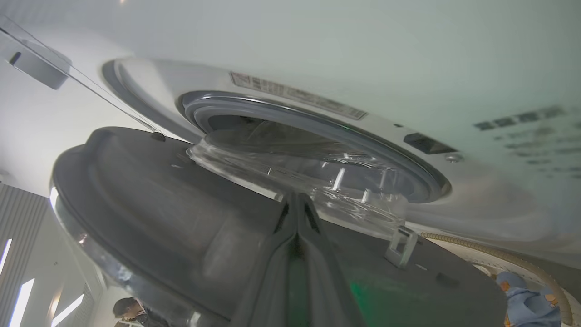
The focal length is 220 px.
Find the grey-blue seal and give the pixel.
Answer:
[318, 120]

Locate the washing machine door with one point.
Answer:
[159, 195]

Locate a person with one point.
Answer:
(129,309)

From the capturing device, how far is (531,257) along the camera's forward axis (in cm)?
29.1
